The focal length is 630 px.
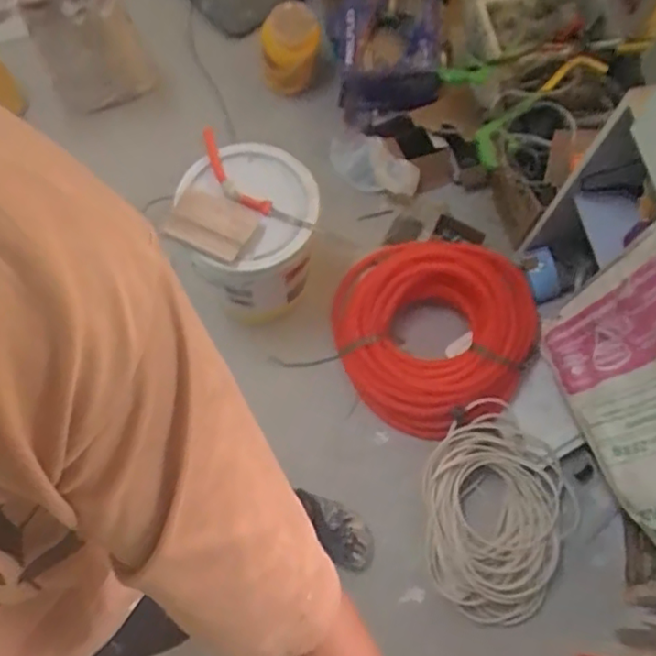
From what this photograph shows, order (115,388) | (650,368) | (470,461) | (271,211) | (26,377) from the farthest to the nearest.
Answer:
(470,461) → (271,211) → (650,368) → (115,388) → (26,377)

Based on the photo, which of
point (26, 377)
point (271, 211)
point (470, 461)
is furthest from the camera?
point (470, 461)

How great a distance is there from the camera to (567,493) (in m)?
1.412

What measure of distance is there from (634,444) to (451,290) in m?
0.528

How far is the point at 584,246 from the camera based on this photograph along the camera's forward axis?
1.379 metres

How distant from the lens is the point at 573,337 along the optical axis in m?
1.262

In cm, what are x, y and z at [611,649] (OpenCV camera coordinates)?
(59.9, 67.8, 132.7)

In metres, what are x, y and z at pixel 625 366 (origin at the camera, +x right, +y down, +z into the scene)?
(0.542, 0.071, 1.145)

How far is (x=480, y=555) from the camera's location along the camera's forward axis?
134.4cm

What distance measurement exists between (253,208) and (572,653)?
1.153 metres

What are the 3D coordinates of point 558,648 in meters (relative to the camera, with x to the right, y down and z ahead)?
(0.496, 0.689, 1.353)

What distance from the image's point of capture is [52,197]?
21.5 centimetres

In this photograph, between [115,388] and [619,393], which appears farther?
[619,393]

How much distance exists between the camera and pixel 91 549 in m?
0.453

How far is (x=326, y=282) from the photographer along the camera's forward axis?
57.43 inches

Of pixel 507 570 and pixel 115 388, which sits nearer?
pixel 115 388

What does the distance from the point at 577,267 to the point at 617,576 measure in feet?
2.221

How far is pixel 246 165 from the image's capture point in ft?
4.197

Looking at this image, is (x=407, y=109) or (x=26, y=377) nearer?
(x=26, y=377)

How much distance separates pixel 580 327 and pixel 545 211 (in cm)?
33.1

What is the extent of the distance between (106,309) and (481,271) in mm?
1303

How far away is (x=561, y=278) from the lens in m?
1.482

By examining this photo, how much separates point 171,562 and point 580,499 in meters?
1.318
